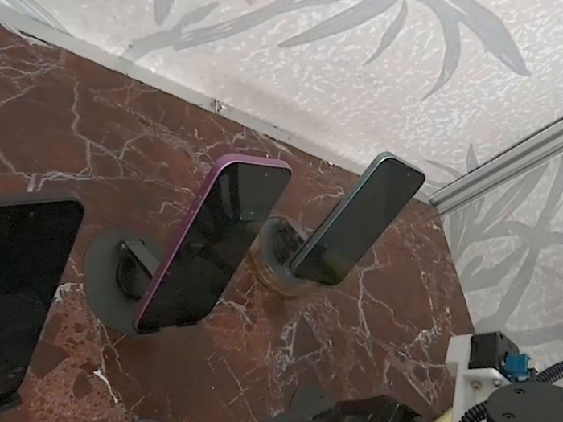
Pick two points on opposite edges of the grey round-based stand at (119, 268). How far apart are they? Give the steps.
Actual span ≈ 7.1 cm
Edges: (102, 322), (131, 232)
Apparent span = √((131 - 102)² + (322 - 232)²) = 95 px
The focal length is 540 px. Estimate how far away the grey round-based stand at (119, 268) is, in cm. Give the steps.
Depth = focal length × actual span / apparent span = 540 × 7.1 / 95 = 40.4 cm
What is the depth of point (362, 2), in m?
0.588
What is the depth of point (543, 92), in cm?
78.4
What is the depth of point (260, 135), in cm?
66.3
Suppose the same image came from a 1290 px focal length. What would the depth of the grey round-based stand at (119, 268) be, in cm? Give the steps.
Depth = focal length × actual span / apparent span = 1290 × 7.1 / 95 = 96.4 cm
